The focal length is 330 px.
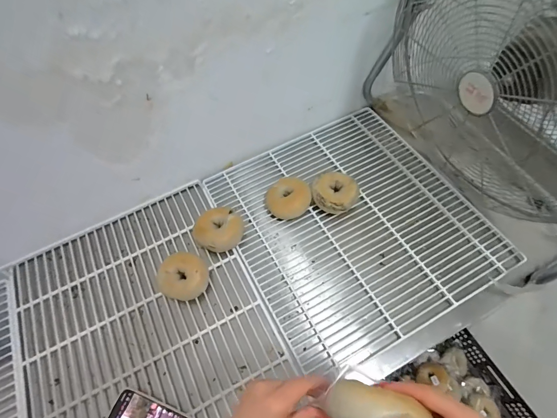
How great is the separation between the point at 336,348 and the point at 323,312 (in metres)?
0.072

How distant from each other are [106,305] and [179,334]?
0.175 meters

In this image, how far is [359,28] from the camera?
0.715 meters

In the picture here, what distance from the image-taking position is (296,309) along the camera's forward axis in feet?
2.234

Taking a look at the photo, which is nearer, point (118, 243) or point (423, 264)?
point (423, 264)

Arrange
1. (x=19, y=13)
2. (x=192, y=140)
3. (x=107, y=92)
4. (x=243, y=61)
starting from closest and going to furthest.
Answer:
(x=19, y=13)
(x=107, y=92)
(x=243, y=61)
(x=192, y=140)

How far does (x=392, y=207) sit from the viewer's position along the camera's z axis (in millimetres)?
789

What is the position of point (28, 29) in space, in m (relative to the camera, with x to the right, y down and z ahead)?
(-0.353, -0.253, 0.464)

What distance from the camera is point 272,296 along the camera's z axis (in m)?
0.696

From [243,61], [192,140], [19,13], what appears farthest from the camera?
[192,140]

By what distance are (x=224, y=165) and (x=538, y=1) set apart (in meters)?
0.690

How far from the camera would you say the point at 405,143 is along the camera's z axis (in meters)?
0.872

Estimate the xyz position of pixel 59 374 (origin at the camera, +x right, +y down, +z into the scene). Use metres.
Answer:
(-0.420, 0.317, 0.631)

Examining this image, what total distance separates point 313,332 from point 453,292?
0.297m

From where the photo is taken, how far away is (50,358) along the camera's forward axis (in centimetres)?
64.5

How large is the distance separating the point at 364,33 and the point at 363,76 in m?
0.118

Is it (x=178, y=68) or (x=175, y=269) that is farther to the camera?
(x=175, y=269)

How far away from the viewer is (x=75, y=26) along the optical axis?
0.475m

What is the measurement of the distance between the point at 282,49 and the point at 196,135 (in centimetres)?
25.6

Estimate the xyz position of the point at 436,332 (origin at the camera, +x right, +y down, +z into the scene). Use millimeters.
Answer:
(308, 242, 643)

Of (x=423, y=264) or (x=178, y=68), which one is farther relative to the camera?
(x=423, y=264)

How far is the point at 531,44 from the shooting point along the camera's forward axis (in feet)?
1.814

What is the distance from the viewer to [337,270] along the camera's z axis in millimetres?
718
